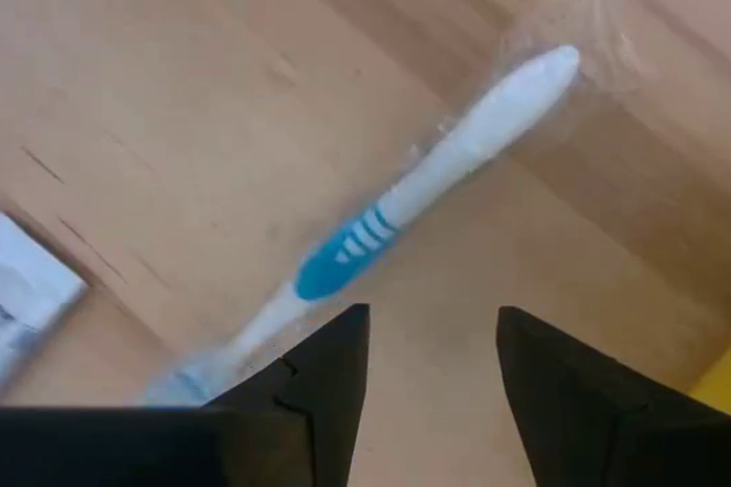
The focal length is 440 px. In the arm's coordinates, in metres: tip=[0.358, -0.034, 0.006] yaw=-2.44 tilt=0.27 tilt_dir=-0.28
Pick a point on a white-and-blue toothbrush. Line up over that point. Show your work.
White-and-blue toothbrush: at (405, 217)
Going straight down, the gripper lands at: (446, 302)
Offset right in the picture ≈ -0.011 m
Offset up in the picture ≈ 0.025 m
Picture right, in the arm's axes = (cos(yaw), sin(yaw)) = (cos(-2.44), sin(-2.44)) = (-0.764, -0.645)
Picture up, in the arm's axes = (-sin(yaw), cos(yaw)) = (0.645, -0.764)
Move = offset right * picture right + offset up * picture up = -0.011 * (-0.764, -0.645) + 0.025 * (0.645, -0.764) = (0.025, -0.012) m
Goal = tip + move = (0.358, -0.034) + (0.025, -0.012) = (0.383, -0.046) m
Distance to move = sqrt(0.025^2 + (-0.012)^2) = 0.028 m
Lined up before moving (within 0.02 m)? 0.028 >= 0.02, so no
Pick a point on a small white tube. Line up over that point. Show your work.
Small white tube: at (12, 305)
Going straight down, the gripper lands at: (446, 302)
Offset right in the picture ≈ -0.133 m
Offset up in the picture ≈ -0.004 m
Picture right, in the arm's axes = (cos(yaw), sin(yaw)) = (cos(-2.44), sin(-2.44)) = (-0.764, -0.645)
Picture up, in the arm's axes = (-sin(yaw), cos(yaw)) = (0.645, -0.764)
Move = offset right * picture right + offset up * picture up = -0.133 * (-0.764, -0.645) + (-0.004) * (0.645, -0.764) = (0.099, 0.089) m
Goal = tip + move = (0.358, -0.034) + (0.099, 0.089) = (0.457, 0.055) m
Distance to move = sqrt(0.099^2 + 0.089^2) = 0.133 m
Lined up before moving (within 0.02 m)? 0.133 >= 0.02, so no
